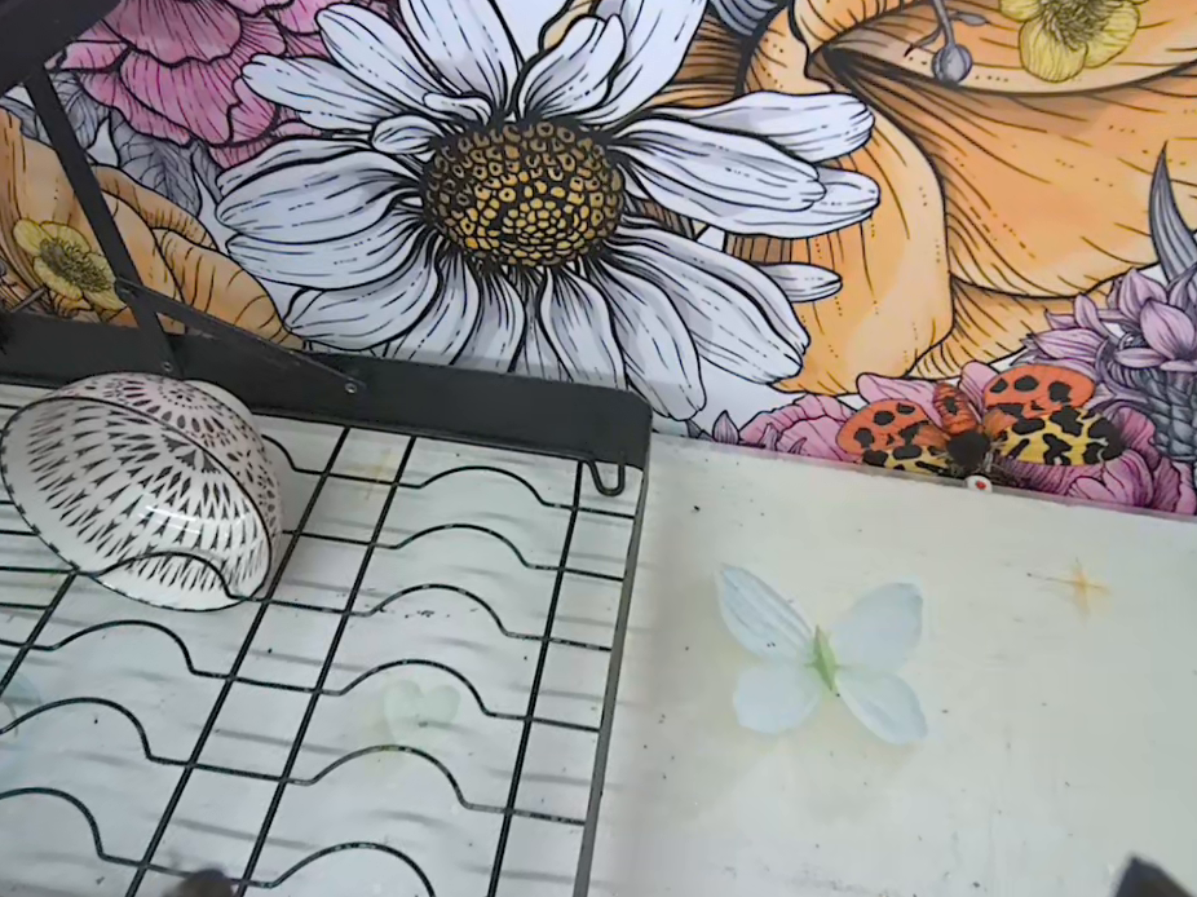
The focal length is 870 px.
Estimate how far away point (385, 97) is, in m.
0.405
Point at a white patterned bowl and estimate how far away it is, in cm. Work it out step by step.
Position in the image: (148, 485)
Endpoints: (3, 481), (285, 499)
Size in the image = sqrt((285 - 3)**2 + (499 - 481)**2) = 283 px
True size ~ 12.3 cm
Depth = focal length * true size / size in the image = 870 * 12.3 / 283 = 37.8 cm
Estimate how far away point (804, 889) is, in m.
0.346
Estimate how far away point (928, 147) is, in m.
0.382
